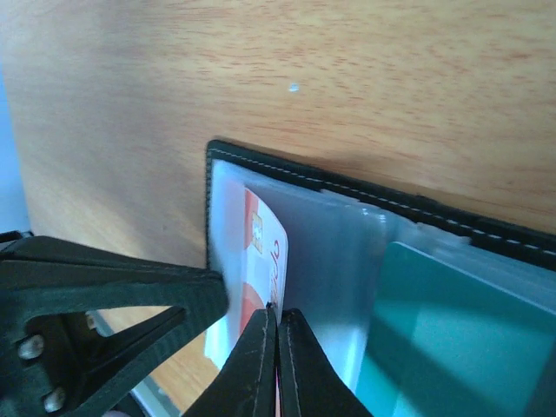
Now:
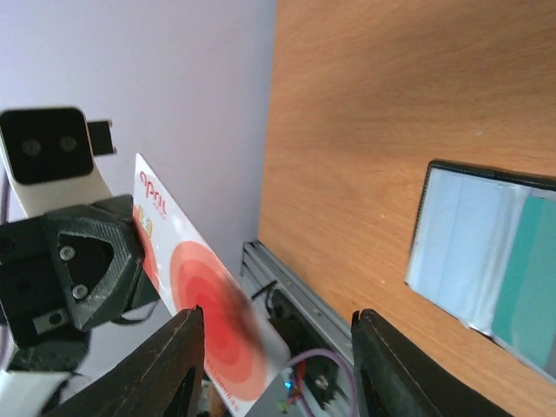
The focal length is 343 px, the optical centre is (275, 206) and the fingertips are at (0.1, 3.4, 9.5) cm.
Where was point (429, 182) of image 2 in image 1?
[213, 185]
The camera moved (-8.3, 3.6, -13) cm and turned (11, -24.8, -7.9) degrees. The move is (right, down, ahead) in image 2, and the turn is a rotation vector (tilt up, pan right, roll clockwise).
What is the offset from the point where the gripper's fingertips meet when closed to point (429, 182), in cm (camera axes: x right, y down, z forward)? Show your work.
Match in image 1: (213, 185)
Lens distortion: small
Without the rotation = (213, 185) rotated by (-11, 24.8, 7.9) degrees = (363, 254)
Shift in y = 254 - 182 = 72 px
Pixels from centre = 254 - 206 = 48 px
Depth = (focal length * move down - pixels from centre * move ahead) / shift = (343 * 3.6 - 48 * (-13)) / 72 = (1234.8 - (-624)) / 72 = 1858.8 / 72 = 25.8 cm
Right of the camera = (x - centre x) * depth / focal length = (429 - 275) * 25.8 / 343 = 11.6 cm
Down from the camera = (y - centre y) * depth / focal length = (182 - 206) * 25.8 / 343 = -1.8 cm
Offset = (right, down, depth) - fingertips = (11.6, -1.8, 25.8) - (0.1, 3.4, 9.5) = (11.5, -5.2, 16.3) cm
Between the fingers? no
